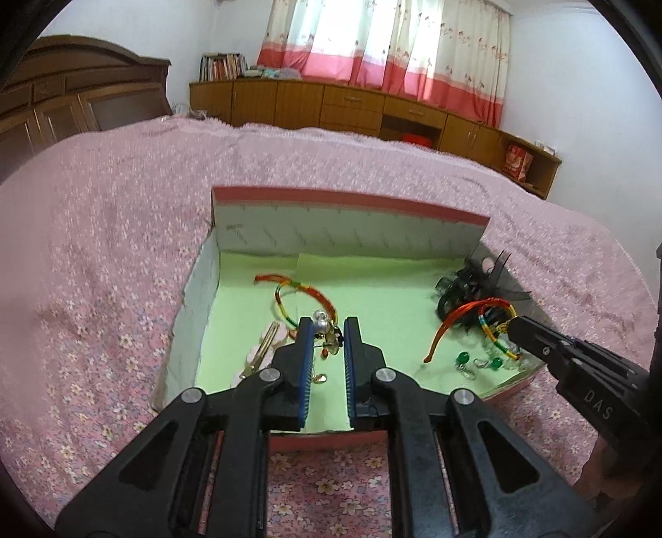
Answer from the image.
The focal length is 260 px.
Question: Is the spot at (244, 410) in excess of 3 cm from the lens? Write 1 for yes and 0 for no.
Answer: 1

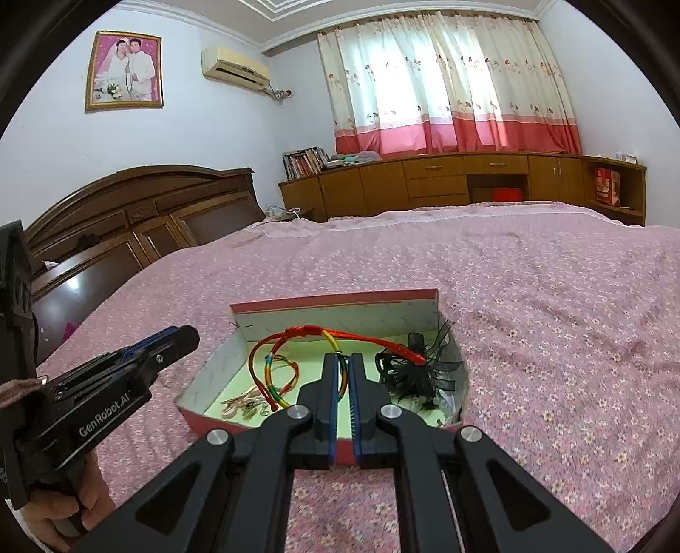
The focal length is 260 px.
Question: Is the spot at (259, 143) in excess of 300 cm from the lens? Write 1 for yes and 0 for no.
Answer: 0

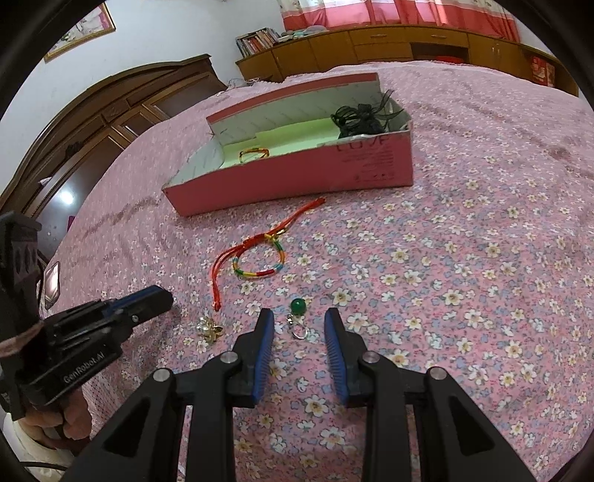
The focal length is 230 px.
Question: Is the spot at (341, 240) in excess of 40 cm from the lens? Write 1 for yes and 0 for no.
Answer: 0

